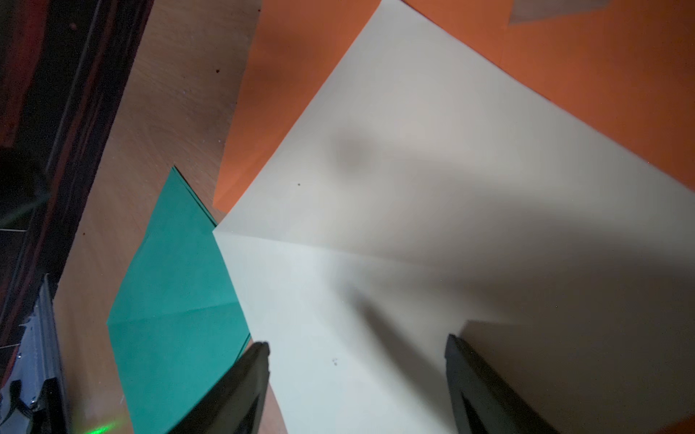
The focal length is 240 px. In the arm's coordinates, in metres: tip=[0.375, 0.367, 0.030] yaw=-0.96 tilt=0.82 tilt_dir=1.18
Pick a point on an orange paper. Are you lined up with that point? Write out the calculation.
Orange paper: at (609, 62)
Spot straight below the gripper: (375, 340)
Offset right in the image ≈ 0.092 m
Offset up in the image ≈ 0.097 m
Image right, in the arm's axes = (cos(yaw), sin(yaw)) = (cos(-0.96), sin(-0.96)) = (0.574, -0.819)
Image up, in the arm's axes = (-sin(yaw), cos(yaw)) = (0.819, 0.574)
Move = offset right × image right + offset up × image up = 0.092 × (0.574, -0.819) + 0.097 × (0.819, 0.574) = (0.132, -0.020) m
Goal = tip + move = (0.375, 0.367) + (0.132, -0.020) = (0.507, 0.347) m
Distance to move = √(0.132² + (-0.020)²) = 0.134 m
Lined up (within 0.02 m)? 0.134 ≥ 0.02, so no
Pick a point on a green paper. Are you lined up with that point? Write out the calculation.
Green paper: at (177, 323)
Spot straight below the gripper: (375, 340)
Offset right in the image ≈ -0.184 m
Offset up in the image ≈ -0.013 m (as if seen from straight overhead; perspective puts the point's pixel above the landing spot)
Image right, in the arm's axes = (cos(yaw), sin(yaw)) = (cos(-0.96), sin(-0.96)) = (0.574, -0.819)
Image up, in the arm's axes = (-sin(yaw), cos(yaw)) = (0.819, 0.574)
Move = offset right × image right + offset up × image up = -0.184 × (0.574, -0.819) + (-0.013) × (0.819, 0.574) = (-0.116, 0.143) m
Goal = tip + move = (0.375, 0.367) + (-0.116, 0.143) = (0.259, 0.510) m
Distance to move = √((-0.116)² + 0.143²) = 0.184 m
Lined up (within 0.02 m)? 0.184 ≥ 0.02, so no
